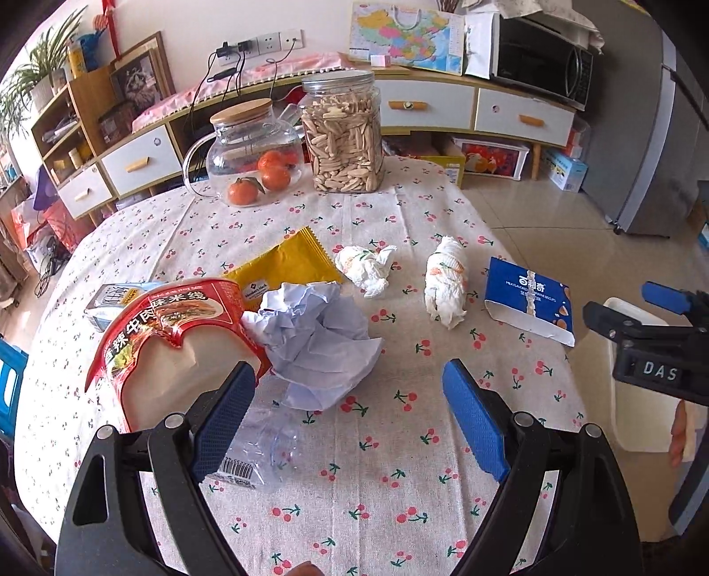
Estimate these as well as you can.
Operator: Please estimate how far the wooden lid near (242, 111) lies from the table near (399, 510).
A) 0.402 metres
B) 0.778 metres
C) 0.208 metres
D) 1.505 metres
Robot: A
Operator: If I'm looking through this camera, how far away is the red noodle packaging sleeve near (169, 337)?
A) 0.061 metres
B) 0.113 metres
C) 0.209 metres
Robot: B
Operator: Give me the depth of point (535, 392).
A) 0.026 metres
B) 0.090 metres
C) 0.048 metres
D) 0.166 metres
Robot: D
